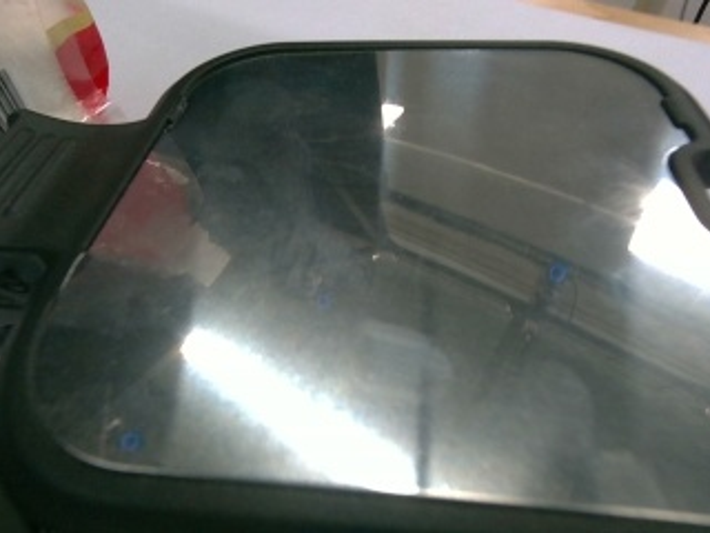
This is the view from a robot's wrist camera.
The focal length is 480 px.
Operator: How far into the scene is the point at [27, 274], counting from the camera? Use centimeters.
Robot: approx. 6.4 cm
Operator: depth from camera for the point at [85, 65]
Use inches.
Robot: approx. 6.1 in
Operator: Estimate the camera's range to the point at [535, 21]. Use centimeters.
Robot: approx. 27.2 cm
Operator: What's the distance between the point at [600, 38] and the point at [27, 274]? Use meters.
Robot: approx. 0.286 m
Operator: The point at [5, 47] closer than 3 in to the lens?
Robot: no
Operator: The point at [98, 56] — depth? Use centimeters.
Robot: approx. 15.9 cm
